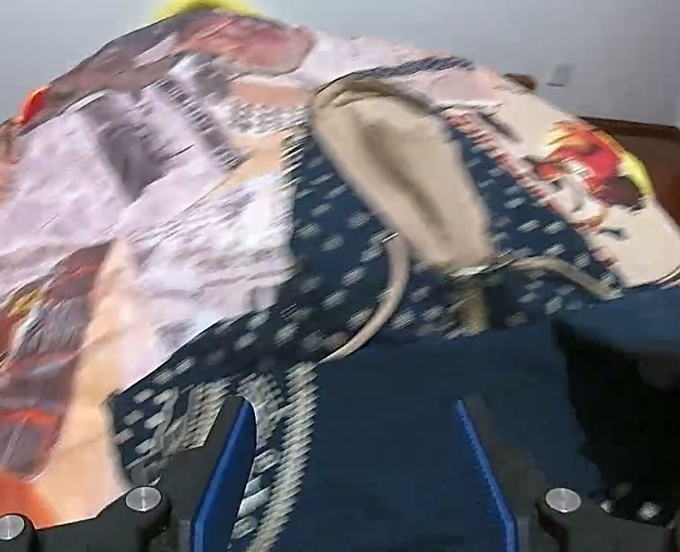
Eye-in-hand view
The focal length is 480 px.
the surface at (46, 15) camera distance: 105.5 centimetres.
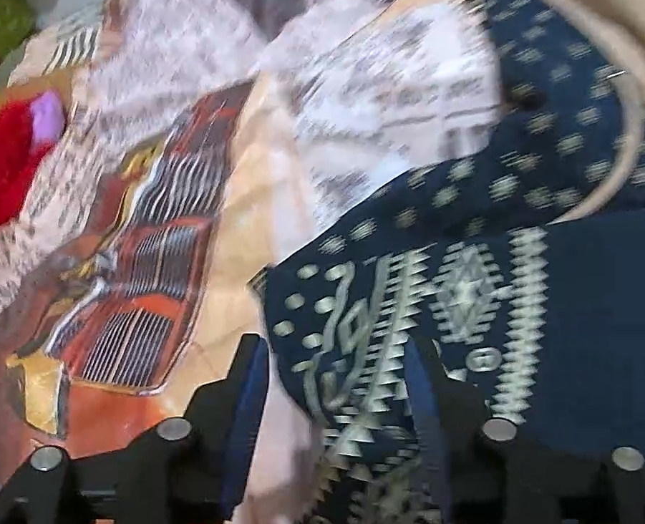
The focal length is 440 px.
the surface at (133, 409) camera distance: 19.9 centimetres.
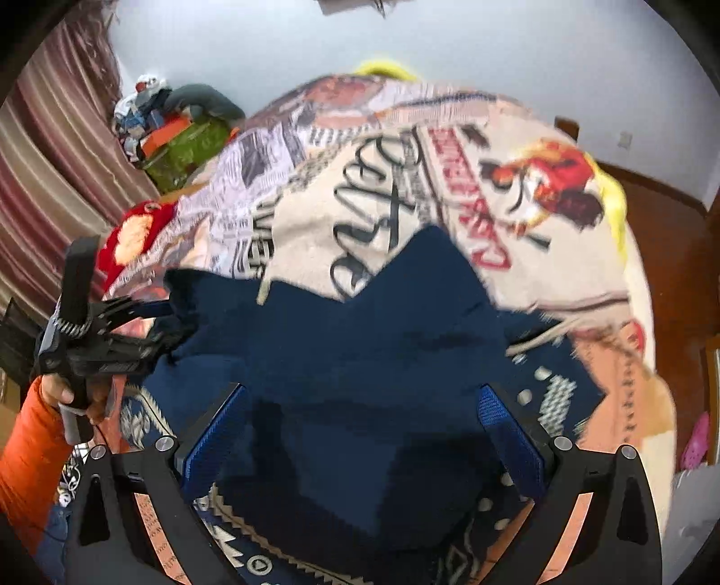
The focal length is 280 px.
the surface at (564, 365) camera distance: 12.6 centimetres.
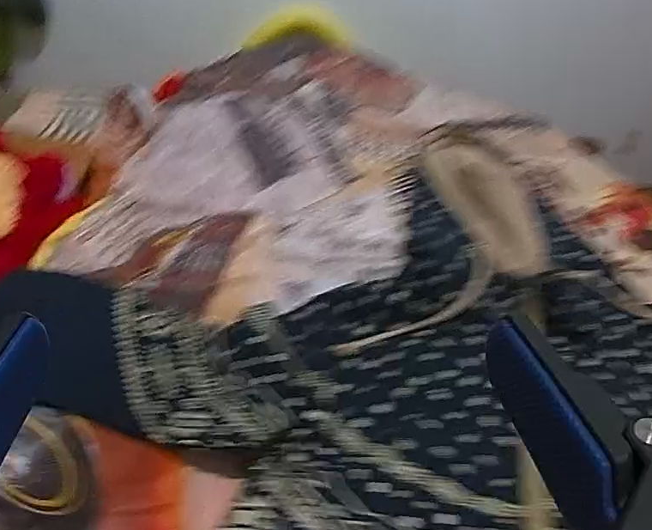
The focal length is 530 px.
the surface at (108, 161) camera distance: 85.5 centimetres.
